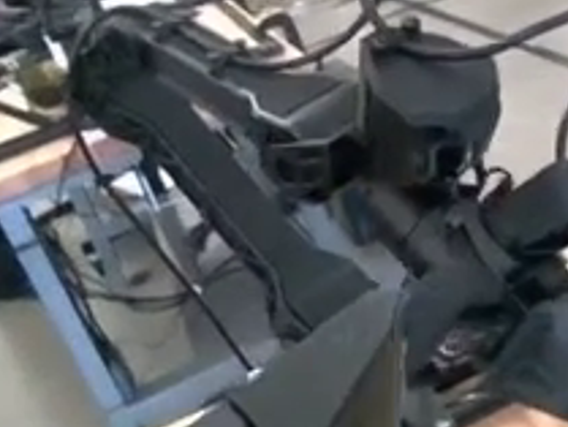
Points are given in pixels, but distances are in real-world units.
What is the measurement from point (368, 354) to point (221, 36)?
0.55m

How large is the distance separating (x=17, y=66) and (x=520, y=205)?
215.2 cm

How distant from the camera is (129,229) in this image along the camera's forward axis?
9.794ft

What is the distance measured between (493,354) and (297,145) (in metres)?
0.17

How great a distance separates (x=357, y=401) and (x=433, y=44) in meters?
0.40

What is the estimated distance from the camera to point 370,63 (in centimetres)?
46.1

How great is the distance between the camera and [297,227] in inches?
26.45

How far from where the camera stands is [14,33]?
251.6 cm

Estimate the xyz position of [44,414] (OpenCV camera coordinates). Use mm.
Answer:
(-604, 522, 2489)

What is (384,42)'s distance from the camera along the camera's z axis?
0.47 meters

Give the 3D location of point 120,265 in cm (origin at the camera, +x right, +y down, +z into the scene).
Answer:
(-48.2, 15.5, 287.3)

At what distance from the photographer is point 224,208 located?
67.5 centimetres

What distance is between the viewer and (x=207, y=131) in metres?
0.69

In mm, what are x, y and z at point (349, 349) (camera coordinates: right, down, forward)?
(7, 13, 88)

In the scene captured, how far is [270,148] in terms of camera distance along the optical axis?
1.787ft

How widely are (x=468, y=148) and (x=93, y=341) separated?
162.4 cm

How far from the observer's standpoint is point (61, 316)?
6.439 feet
